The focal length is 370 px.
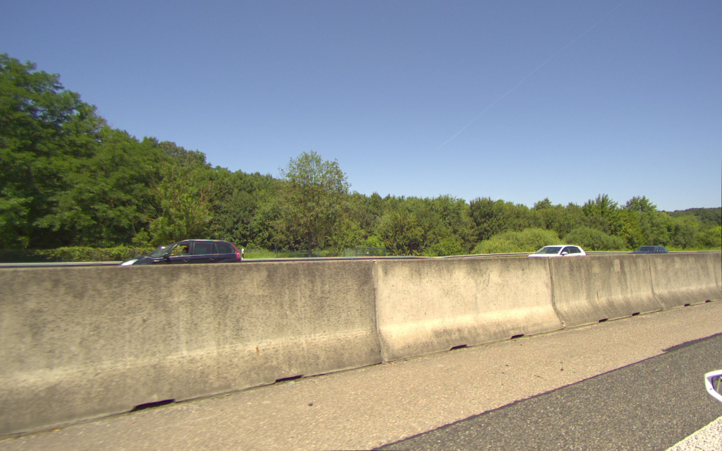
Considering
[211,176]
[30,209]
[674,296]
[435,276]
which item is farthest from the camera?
[211,176]

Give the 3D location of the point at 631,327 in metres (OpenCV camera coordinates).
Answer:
(4.32, 1.55, 5.99)

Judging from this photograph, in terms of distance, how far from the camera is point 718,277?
10128 millimetres

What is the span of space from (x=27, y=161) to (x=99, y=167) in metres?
6.97

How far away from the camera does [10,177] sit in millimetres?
45653

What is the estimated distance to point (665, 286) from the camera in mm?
8382

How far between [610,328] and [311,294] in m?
4.99

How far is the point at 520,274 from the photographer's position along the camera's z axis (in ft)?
19.4

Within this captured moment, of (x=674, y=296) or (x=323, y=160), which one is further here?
(x=323, y=160)

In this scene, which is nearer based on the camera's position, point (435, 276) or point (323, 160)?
point (435, 276)

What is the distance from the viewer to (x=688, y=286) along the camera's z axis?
29.5ft

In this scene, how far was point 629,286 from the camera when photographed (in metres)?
7.64

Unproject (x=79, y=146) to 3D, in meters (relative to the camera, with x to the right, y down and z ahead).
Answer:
(-39.86, -11.02, 51.98)

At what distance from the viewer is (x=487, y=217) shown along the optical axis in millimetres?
58869

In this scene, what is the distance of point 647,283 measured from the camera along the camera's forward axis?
805 centimetres

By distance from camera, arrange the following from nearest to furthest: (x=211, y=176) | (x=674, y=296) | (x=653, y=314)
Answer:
(x=653, y=314), (x=674, y=296), (x=211, y=176)

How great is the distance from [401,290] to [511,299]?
6.93 feet

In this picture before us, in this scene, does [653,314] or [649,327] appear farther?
[653,314]

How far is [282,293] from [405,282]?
1608mm

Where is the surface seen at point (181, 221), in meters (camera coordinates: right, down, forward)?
(-12.57, -0.41, 25.51)

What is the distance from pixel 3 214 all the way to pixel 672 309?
58762 mm

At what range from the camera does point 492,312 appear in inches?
217

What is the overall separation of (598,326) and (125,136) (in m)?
65.7
